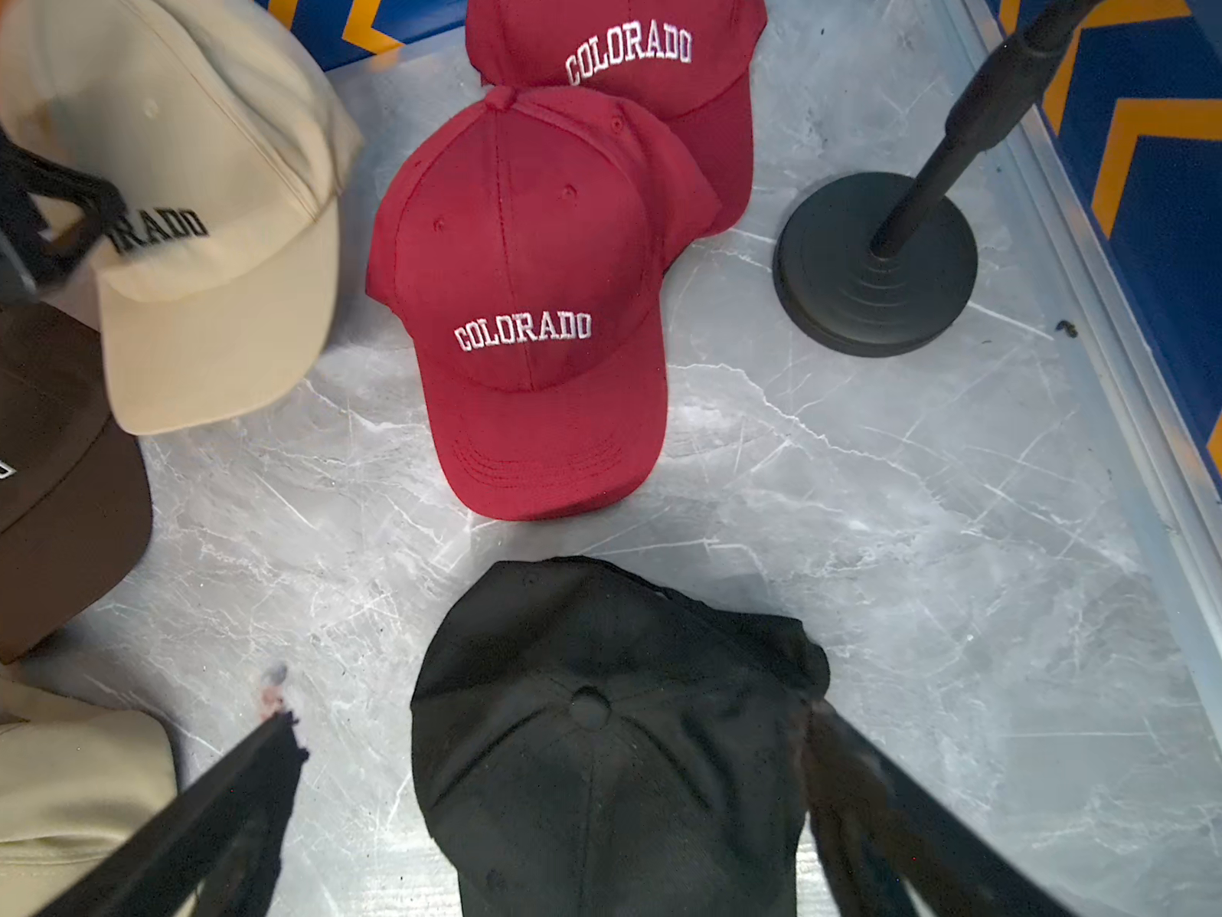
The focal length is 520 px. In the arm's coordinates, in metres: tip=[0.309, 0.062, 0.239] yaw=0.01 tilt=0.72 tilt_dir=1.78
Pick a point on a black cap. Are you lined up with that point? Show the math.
Black cap: at (609, 703)
Spot straight below the gripper: (604, 657)
Offset right in the picture ≈ 0.003 m
Offset up in the picture ≈ -0.016 m
Picture right, in the arm's axes = (cos(yaw), sin(yaw)) = (cos(0.01), sin(0.01)) = (1.000, 0.010)
Picture up, in the arm's axes = (-sin(yaw), cos(yaw)) = (-0.010, 1.000)
Move = offset right × picture right + offset up × picture up = 0.003 × (1.000, 0.010) + (-0.016) × (-0.010, 1.000) = (0.003, -0.016) m
Goal = tip + move = (0.309, 0.062) + (0.003, -0.016) = (0.312, 0.046) m
Length of the move = √(0.003² + (-0.016)²) = 0.016 m
Lined up (within 0.02 m)? 0.016 < 0.02, so yes
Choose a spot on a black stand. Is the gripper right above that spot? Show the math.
Black stand: at (875, 263)
Spot straight below the gripper: (604, 657)
Offset right in the picture ≈ 0.163 m
Offset up in the picture ≈ 0.206 m
Picture right, in the arm's axes = (cos(yaw), sin(yaw)) = (cos(0.01), sin(0.01)) = (1.000, 0.010)
Picture up, in the arm's axes = (-sin(yaw), cos(yaw)) = (-0.010, 1.000)
Move = offset right × picture right + offset up × picture up = 0.163 × (1.000, 0.010) + 0.206 × (-0.010, 1.000) = (0.161, 0.208) m
Goal = tip + move = (0.309, 0.062) + (0.161, 0.208) = (0.470, 0.270) m
Length of the move = √(0.161² + 0.208²) = 0.263 m
Lined up (within 0.02 m)? 0.263 ≥ 0.02, so no
